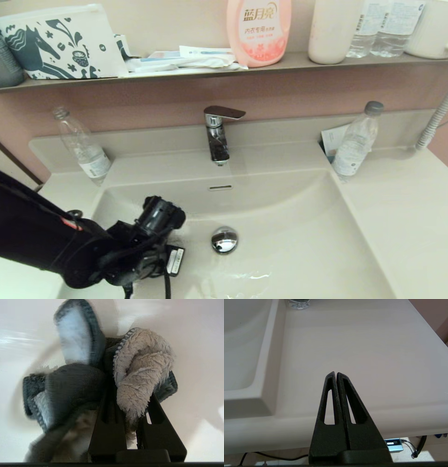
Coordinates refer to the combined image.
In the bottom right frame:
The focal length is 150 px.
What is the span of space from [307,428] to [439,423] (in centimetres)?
21.5

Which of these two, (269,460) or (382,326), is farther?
(269,460)

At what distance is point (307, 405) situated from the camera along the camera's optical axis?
0.806 feet

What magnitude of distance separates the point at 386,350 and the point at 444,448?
3.691 feet

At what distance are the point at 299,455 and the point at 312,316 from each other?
2.640 feet

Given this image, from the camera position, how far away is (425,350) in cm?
34.0

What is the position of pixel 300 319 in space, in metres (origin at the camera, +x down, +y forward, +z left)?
(-0.168, 0.388, 0.094)

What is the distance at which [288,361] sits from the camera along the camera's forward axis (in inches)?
11.88

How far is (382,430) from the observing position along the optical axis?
237 millimetres

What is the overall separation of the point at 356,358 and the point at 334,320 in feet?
0.470

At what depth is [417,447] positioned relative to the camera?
1.062m

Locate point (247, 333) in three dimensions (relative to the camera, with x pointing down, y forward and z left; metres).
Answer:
(-0.134, 0.389, 0.241)

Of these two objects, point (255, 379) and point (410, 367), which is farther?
point (410, 367)

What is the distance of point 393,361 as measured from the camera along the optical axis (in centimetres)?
31.7

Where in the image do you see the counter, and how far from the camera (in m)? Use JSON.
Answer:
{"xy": [363, 345], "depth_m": 0.340}

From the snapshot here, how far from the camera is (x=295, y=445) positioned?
234mm

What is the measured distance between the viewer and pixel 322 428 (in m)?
0.078

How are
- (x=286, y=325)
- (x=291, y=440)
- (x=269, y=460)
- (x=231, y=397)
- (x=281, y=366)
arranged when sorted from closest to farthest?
(x=231, y=397) < (x=291, y=440) < (x=281, y=366) < (x=286, y=325) < (x=269, y=460)
